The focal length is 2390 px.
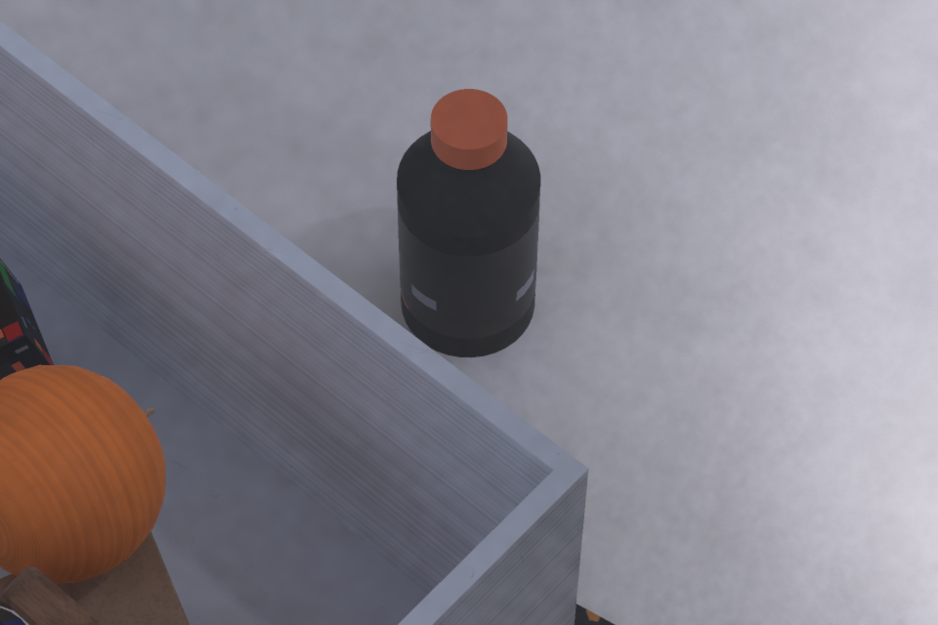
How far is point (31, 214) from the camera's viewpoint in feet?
3.230

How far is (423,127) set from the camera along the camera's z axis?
108.4 cm

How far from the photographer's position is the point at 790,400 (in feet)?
3.295

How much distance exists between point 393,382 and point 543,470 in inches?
2.80

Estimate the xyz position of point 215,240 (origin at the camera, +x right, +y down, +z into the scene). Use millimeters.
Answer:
(-92, -26, 864)

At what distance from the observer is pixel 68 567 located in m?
0.822

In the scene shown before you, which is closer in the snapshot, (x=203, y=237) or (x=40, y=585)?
(x=40, y=585)

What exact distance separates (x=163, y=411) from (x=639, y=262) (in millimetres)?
217

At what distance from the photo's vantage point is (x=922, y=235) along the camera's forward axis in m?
1.052

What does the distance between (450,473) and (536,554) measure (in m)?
0.064

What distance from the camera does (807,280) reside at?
1.038 meters

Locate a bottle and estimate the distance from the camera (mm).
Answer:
(468, 229), 941 mm

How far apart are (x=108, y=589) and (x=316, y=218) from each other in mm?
249

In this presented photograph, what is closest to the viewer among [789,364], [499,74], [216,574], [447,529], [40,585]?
[40,585]

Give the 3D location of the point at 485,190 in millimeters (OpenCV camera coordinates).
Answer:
(6, -48, 935)

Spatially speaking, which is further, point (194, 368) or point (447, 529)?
point (194, 368)

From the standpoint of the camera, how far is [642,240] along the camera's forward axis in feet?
3.444

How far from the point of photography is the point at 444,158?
92.8 centimetres
